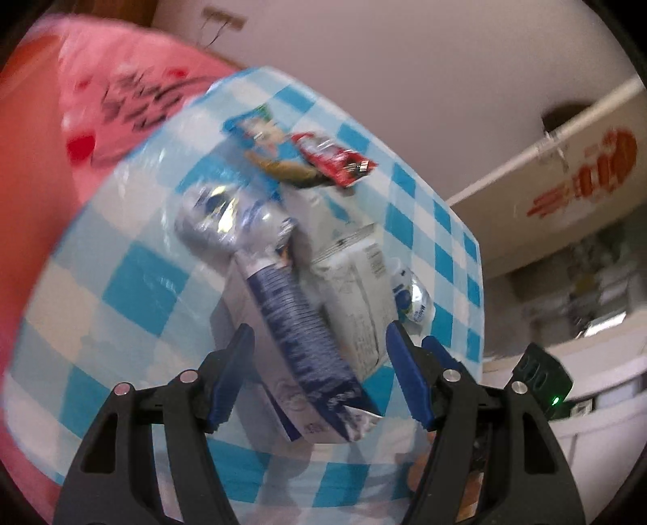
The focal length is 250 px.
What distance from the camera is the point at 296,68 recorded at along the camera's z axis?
1062mm

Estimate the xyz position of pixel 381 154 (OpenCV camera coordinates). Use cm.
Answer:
(10.6, -18.8, 38.7)

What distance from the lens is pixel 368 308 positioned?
0.690 ft

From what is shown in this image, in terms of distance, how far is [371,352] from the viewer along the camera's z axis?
210 millimetres

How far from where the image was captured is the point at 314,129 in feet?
1.03

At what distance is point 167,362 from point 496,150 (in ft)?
5.28

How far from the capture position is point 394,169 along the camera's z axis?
392 mm

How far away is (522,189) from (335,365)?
1.26m

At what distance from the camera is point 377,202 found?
328 mm

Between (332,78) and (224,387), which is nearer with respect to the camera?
(224,387)

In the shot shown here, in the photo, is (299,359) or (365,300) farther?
(365,300)

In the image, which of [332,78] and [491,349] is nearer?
[332,78]

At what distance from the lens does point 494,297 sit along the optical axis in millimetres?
2082

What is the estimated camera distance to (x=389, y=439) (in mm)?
214

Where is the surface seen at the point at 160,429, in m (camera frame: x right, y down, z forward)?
(-0.114, 0.119, 0.119)

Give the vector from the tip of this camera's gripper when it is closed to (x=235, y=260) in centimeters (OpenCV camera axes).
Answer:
(-5.1, -3.7, 1.6)

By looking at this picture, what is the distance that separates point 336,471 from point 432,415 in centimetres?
18.7

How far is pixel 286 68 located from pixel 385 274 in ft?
4.67

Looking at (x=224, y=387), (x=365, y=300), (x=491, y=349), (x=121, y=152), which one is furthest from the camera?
(x=491, y=349)

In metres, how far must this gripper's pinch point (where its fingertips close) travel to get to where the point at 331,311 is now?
0.07

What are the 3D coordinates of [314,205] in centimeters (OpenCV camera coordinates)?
(-0.4, -5.1, 21.2)

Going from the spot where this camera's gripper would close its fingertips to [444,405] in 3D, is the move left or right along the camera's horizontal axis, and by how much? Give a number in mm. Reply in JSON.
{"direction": "right", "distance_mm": 41}

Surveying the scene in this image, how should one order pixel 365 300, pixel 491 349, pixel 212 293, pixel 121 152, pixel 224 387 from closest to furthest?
pixel 224 387 < pixel 212 293 < pixel 365 300 < pixel 121 152 < pixel 491 349

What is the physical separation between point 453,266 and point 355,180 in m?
0.27

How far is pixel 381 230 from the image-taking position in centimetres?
31.2

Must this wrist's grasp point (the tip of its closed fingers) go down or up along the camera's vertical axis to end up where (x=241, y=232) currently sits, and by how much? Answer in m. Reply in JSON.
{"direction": "up", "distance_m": 0.058}

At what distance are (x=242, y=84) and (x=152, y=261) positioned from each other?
0.28m
